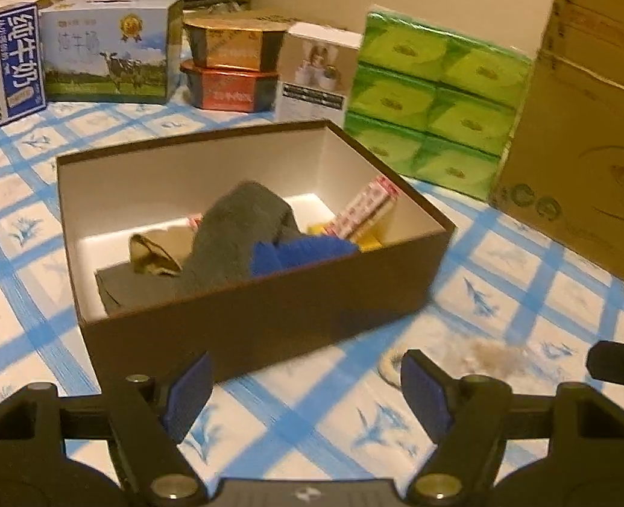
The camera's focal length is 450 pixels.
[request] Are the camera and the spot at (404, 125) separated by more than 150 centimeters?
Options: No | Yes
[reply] No
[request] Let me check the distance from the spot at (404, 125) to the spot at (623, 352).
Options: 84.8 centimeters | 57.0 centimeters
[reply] 57.0 centimeters
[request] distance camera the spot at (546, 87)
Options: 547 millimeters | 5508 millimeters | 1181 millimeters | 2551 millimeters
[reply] 547 millimeters
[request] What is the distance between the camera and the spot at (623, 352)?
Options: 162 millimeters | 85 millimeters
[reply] 162 millimeters
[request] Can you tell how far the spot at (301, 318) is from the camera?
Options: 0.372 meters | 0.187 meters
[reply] 0.372 meters
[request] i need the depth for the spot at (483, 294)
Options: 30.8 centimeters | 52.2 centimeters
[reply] 52.2 centimeters
